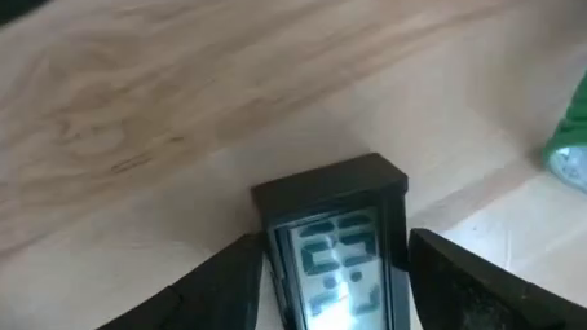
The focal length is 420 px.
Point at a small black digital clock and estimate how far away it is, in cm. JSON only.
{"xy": [332, 216], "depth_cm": 9.5}
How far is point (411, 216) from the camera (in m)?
0.122
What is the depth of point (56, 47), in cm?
8.0
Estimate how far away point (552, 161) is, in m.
0.115
